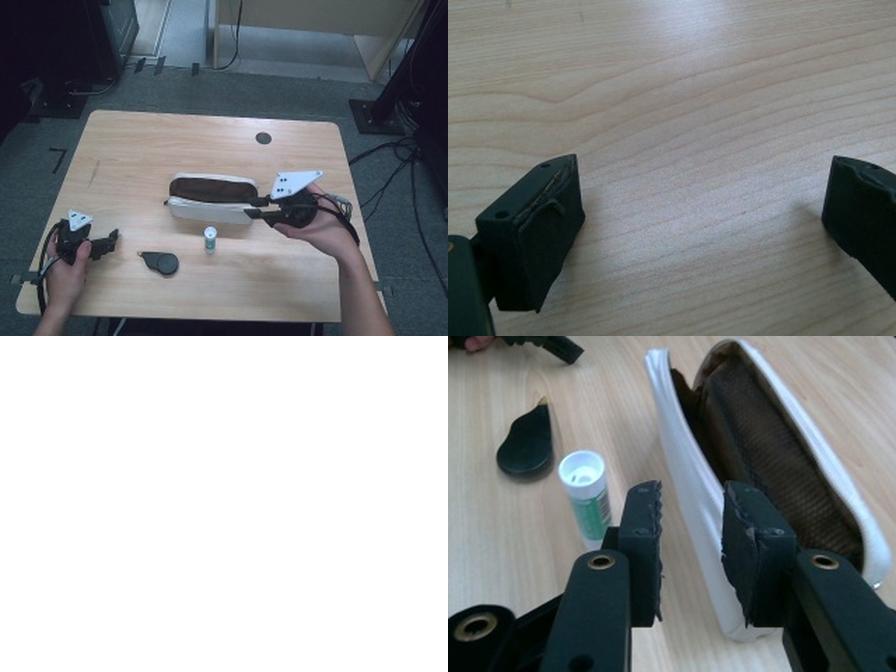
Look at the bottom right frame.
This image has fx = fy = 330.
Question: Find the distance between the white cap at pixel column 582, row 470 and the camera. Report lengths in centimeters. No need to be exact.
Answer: 19

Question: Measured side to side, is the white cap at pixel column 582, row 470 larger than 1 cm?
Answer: Yep.

